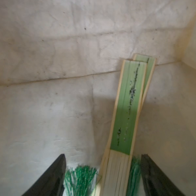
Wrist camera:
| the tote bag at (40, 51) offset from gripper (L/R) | 8.7 cm left |
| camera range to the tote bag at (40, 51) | 14.2 cm |
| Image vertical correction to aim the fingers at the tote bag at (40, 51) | Up |
